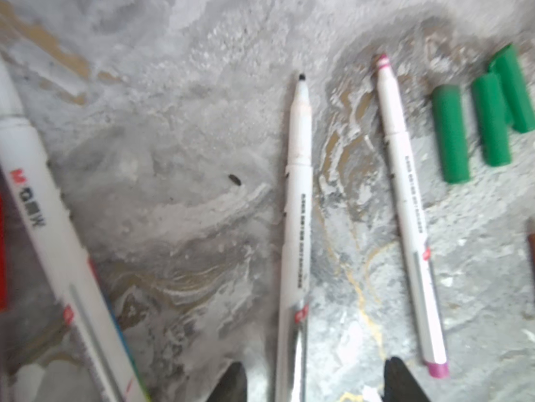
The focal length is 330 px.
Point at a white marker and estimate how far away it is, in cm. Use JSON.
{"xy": [19, 152], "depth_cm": 8.5}
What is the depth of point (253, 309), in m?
0.115
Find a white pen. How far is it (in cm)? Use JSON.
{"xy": [413, 225], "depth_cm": 13.3}
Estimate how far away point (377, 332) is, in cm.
13.6
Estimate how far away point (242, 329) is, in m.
0.113
